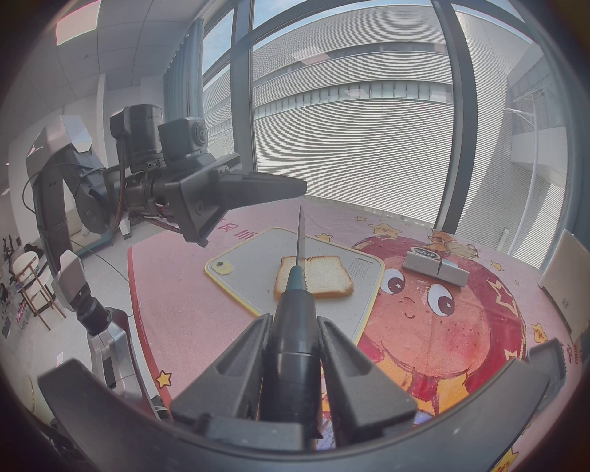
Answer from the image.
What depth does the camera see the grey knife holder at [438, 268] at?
20.4 centimeters.
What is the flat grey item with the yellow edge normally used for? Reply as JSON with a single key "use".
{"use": "cutting food on"}
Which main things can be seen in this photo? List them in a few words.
Bread slice, cutting board, knife, robot arm, table, windows
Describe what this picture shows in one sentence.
A robot gripper holds a knife pointing over a slice of bread on a cutting board, on a table with a pink cartoon-printed cover by large windows, with another robot arm at the left.
